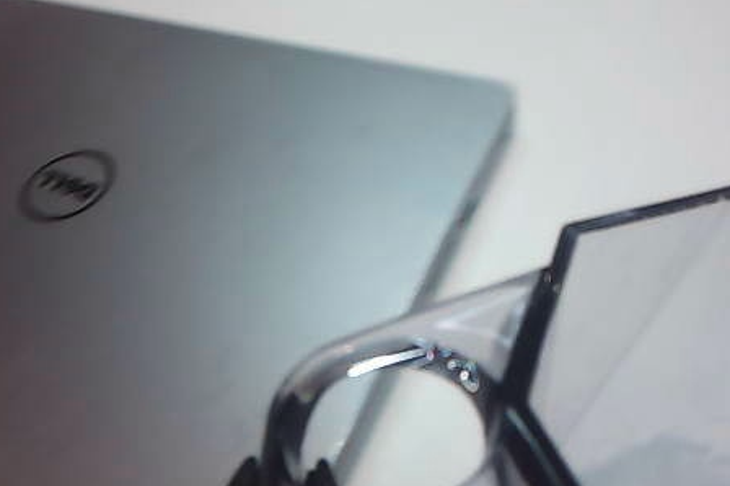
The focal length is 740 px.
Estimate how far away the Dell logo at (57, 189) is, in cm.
30.3
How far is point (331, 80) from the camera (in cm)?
33.9
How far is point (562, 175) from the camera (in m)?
0.302
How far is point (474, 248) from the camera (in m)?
0.285
